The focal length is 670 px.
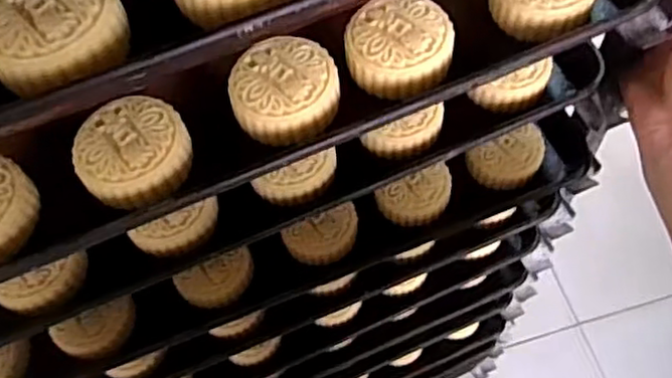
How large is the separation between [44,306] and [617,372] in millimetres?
1269

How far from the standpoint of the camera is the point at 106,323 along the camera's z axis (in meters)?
0.534

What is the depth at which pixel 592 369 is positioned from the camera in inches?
55.77

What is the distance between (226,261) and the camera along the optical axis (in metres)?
0.546

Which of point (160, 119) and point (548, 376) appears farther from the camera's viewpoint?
point (548, 376)

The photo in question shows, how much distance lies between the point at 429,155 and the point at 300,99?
0.476ft

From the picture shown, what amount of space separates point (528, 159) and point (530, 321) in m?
0.950

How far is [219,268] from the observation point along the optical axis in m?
0.545

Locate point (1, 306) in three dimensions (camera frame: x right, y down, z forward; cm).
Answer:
(-22.5, 7.9, 44.9)

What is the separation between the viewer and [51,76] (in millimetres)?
300

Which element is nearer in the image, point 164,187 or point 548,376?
point 164,187

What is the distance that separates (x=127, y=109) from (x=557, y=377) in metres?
1.261

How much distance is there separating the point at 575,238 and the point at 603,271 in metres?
0.088

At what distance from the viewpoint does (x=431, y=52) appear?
40.1cm

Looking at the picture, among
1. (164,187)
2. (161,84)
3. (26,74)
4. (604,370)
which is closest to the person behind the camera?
(26,74)

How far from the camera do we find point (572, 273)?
144.8 cm

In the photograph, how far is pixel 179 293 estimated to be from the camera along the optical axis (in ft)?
1.803

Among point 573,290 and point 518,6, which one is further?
point 573,290

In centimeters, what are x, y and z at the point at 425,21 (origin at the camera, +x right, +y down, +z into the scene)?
(5.5, -10.3, 41.1)

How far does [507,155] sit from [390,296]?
24.4 cm

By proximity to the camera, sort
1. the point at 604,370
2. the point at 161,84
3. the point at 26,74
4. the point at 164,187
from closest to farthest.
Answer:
the point at 26,74
the point at 164,187
the point at 161,84
the point at 604,370

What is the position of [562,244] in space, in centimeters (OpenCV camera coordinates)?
(49.4, 12.2, 145.4)

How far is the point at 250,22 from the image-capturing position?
29.8 cm
